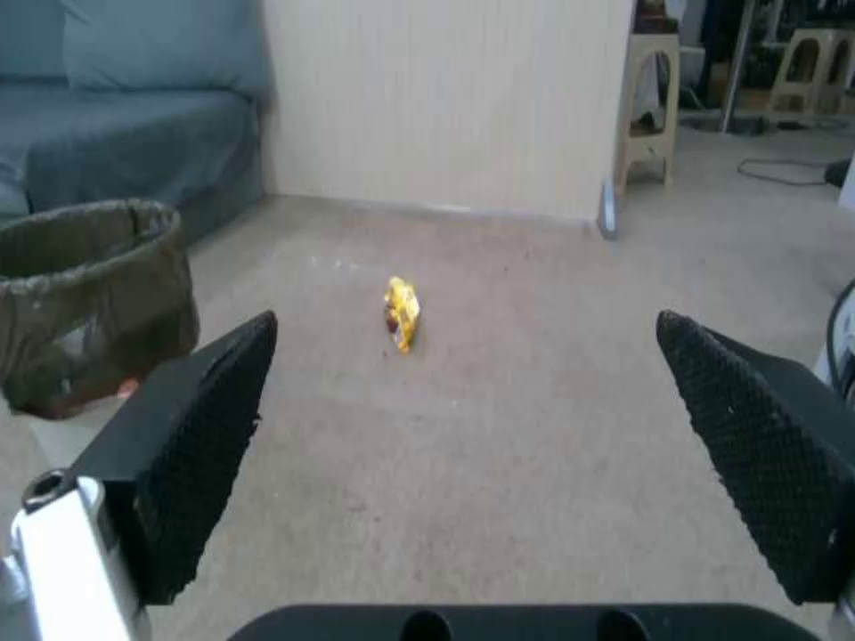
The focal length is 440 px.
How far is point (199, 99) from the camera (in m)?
1.346
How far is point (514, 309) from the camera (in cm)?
99.9
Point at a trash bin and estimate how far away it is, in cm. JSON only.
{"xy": [85, 303], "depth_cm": 49.4}
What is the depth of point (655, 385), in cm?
77.5
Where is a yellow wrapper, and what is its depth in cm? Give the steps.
Position in the image: (403, 313)
Edges: (385, 314), (420, 314)
Size in the image = 420 - 385 = 35 px
Real size ≈ 7.8 cm
Depth = focal length * real size / size in the image = 440 * 7.8 / 35 = 98.1 cm
